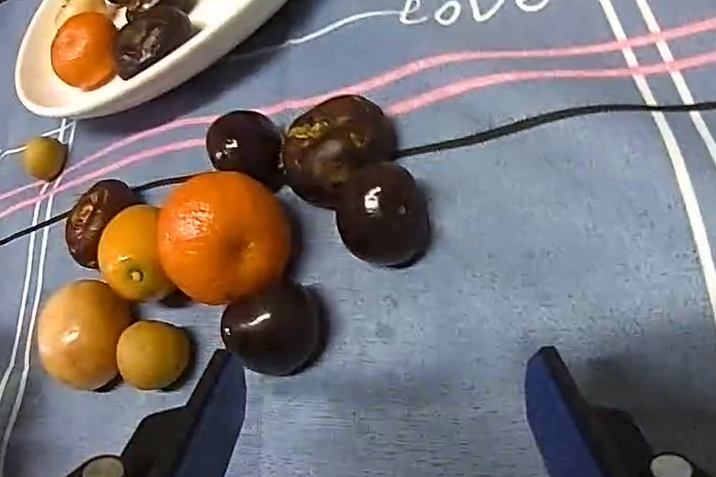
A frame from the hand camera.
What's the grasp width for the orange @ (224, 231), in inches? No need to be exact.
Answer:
I'd say 2 in.
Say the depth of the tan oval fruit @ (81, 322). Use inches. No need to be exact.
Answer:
8 in, roughly.
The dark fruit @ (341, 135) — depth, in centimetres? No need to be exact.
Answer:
Somewhere near 19 cm.
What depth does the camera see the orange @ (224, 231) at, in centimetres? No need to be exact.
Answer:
It's roughly 18 cm from the lens.
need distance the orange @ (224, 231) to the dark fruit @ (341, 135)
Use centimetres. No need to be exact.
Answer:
About 5 cm apart.
